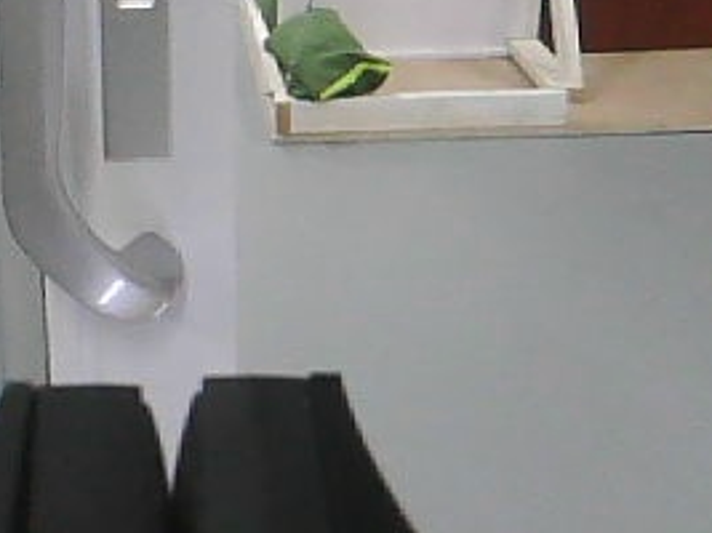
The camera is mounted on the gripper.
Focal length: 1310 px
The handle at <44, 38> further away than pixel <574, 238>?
Nope.

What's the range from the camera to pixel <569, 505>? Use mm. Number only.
1623

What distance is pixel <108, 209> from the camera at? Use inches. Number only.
21.9

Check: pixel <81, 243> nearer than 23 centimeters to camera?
Nope.

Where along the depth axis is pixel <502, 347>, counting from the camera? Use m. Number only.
1.944

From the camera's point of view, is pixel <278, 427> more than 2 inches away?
Yep.

